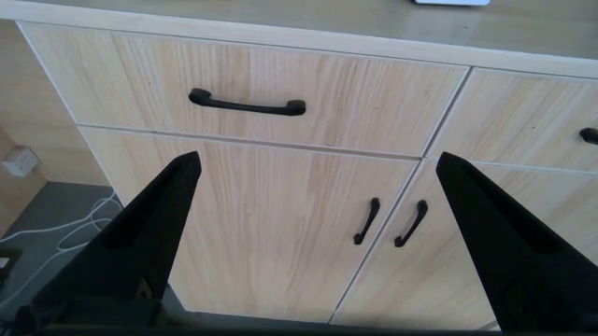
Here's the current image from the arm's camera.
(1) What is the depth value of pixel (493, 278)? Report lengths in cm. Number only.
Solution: 9.3
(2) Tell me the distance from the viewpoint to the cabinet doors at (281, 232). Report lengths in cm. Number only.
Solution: 53.8
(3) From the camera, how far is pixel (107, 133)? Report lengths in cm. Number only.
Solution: 37.3
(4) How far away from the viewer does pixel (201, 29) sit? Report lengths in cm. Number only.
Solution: 26.7
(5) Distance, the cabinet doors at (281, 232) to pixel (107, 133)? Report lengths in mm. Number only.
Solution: 295
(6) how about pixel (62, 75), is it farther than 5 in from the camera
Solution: yes
